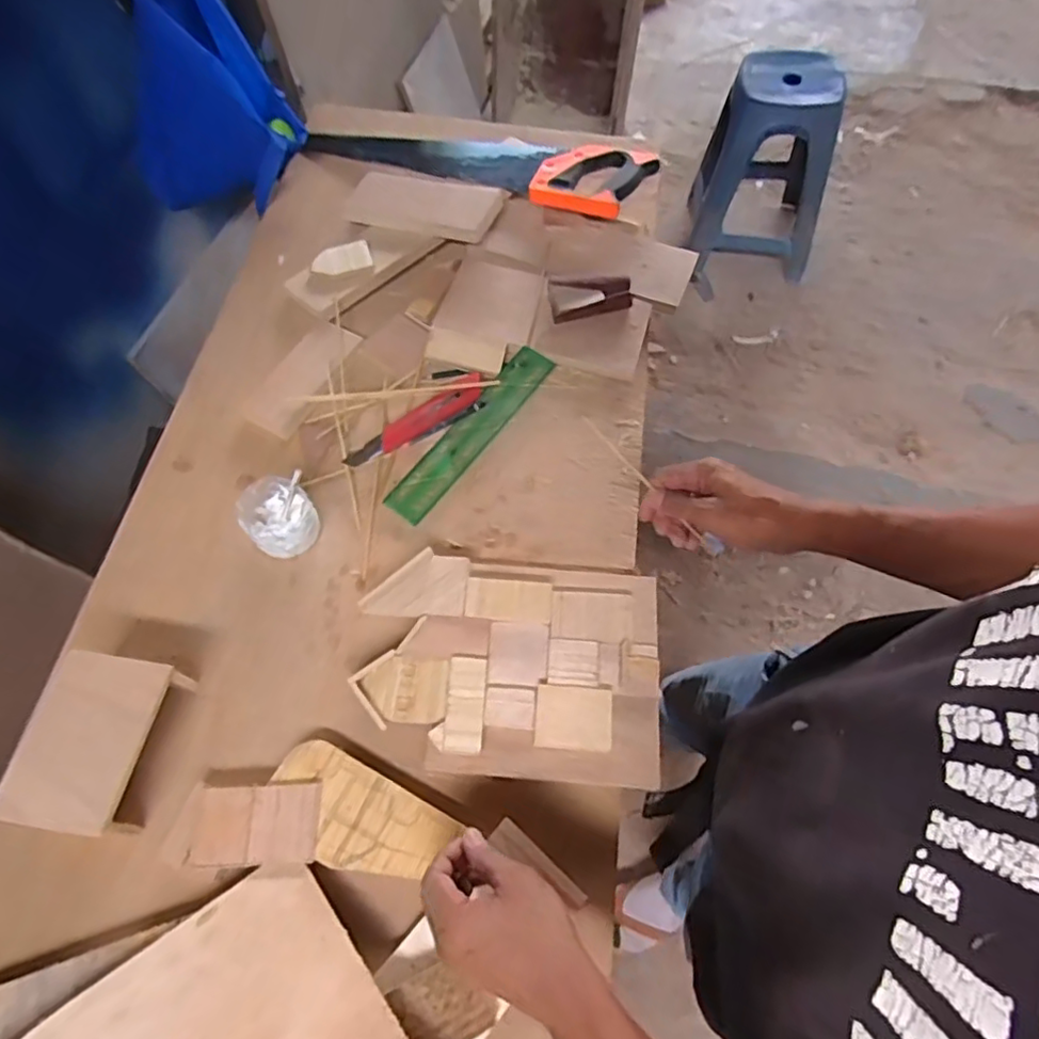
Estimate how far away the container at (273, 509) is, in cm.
64.7
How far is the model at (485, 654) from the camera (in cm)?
59.3
